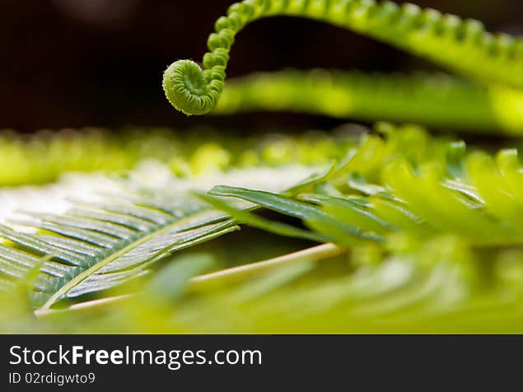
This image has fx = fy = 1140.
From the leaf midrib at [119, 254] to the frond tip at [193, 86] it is 2.6 centimeters.
